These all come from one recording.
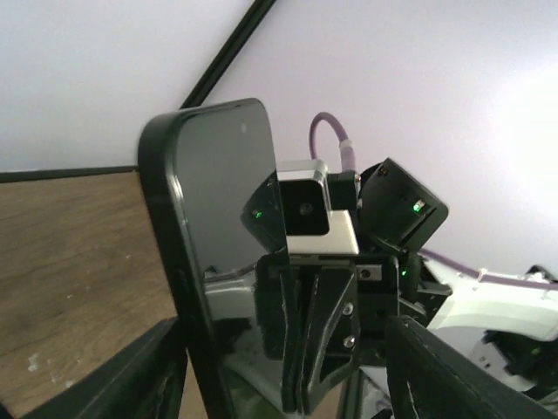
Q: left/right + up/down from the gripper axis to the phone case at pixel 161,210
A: left by 2.5cm and up by 4.3cm
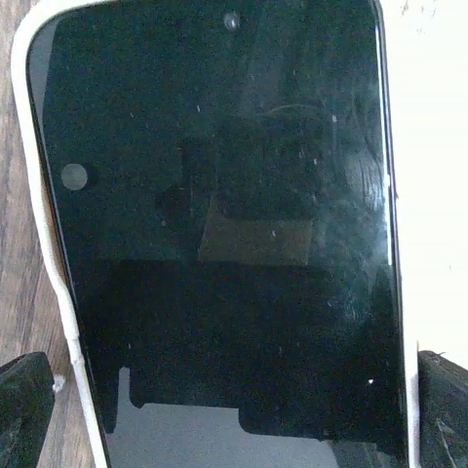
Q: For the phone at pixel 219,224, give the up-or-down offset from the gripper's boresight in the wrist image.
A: up by 3.8cm
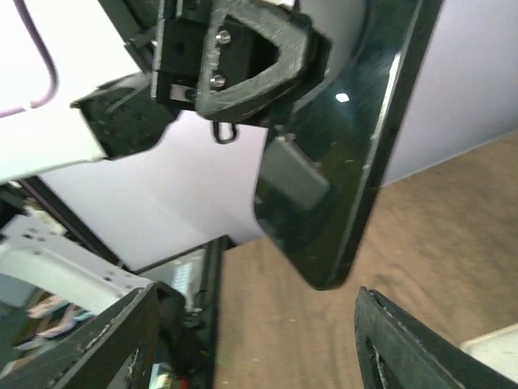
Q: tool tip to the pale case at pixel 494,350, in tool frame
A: right by 25.3cm, down by 22.5cm and forward by 16.8cm
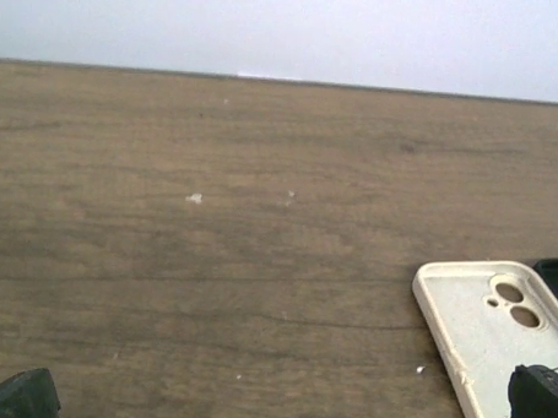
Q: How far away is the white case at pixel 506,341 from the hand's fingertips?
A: approximately 19.8cm
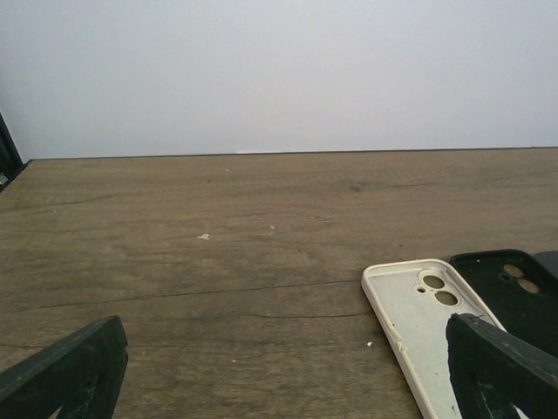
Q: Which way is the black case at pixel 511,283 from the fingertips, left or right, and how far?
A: right by 18.2cm
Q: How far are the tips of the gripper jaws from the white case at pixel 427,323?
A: approximately 17.8cm
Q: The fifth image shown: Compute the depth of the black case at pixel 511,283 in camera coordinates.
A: approximately 27.0cm
